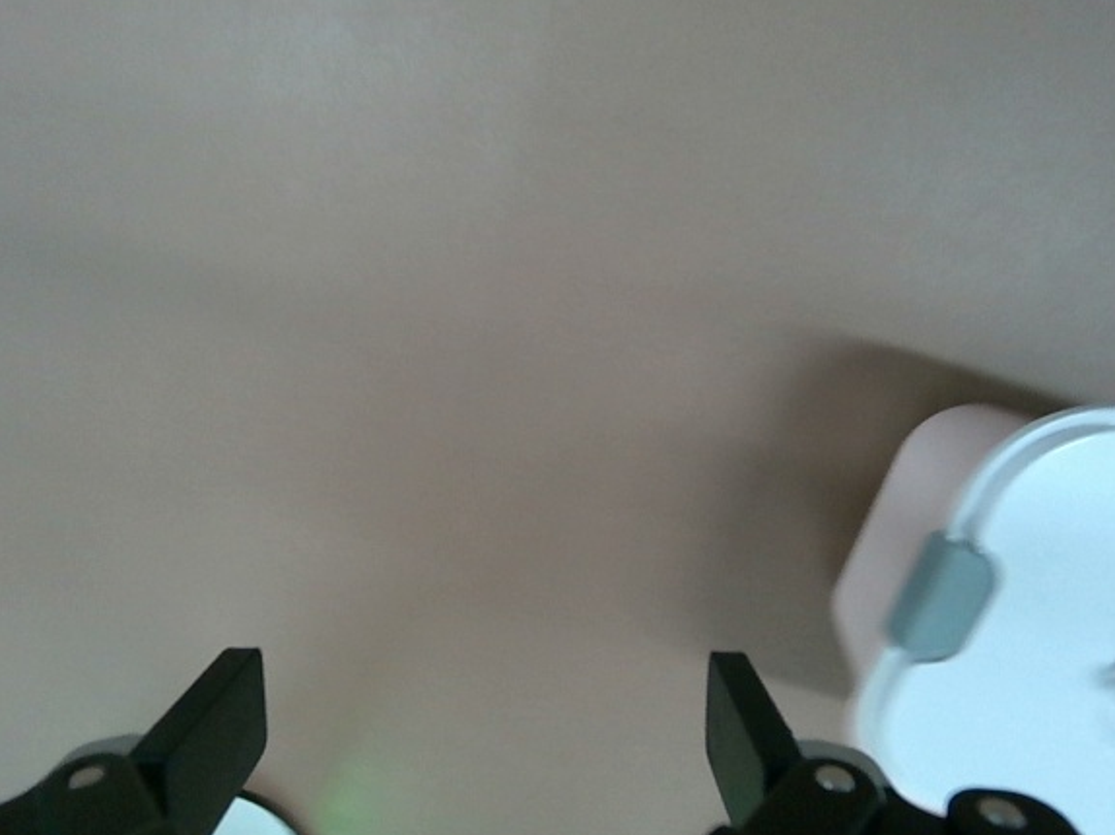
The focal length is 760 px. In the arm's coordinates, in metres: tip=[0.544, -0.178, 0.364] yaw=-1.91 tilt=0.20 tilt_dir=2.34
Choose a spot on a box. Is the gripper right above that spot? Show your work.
Box: pixel (1005, 634)
Where the gripper would land: (565, 354)
Gap right in the image: about 0.230 m
Gap up in the image: about -0.115 m
Image right, in the arm's axes = (cos(yaw), sin(yaw)) = (cos(-1.91), sin(-1.91)) = (-0.333, -0.943)
Image up, in the arm's axes = (-sin(yaw), cos(yaw)) = (0.943, -0.333)
Move = gap right * image right + gap up * image up = 0.230 * (-0.333, -0.943) + (-0.115) * (0.943, -0.333) = (-0.185, -0.179) m
New position = tip + move = (0.544, -0.178) + (-0.185, -0.179) = (0.359, -0.357) m
Length of the move = sqrt((-0.185)^2 + (-0.179)^2) = 0.257 m
Lined up (within 0.02 m)? 0.257 >= 0.02, so no
